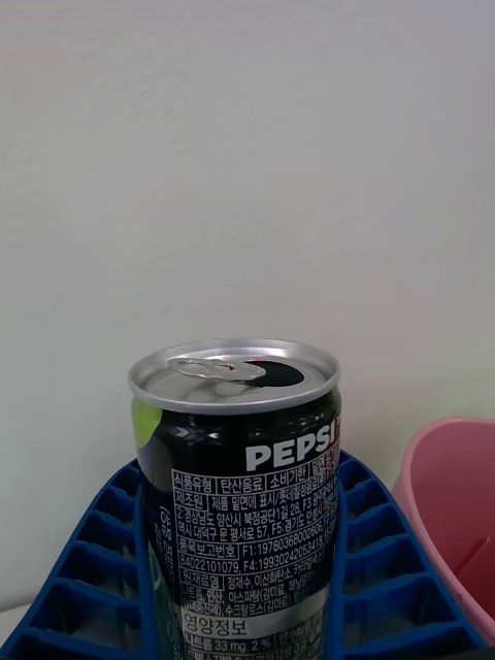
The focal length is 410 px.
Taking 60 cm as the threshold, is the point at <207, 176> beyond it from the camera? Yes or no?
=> No.
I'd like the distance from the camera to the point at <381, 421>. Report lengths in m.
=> Roughly 0.355 m.
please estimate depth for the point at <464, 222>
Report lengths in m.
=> Roughly 0.300 m.
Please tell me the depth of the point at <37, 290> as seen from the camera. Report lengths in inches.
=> Roughly 9.2 in.
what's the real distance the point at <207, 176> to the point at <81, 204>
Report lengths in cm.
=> Roughly 7.3 cm.
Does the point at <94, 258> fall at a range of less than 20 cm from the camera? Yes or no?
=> No.
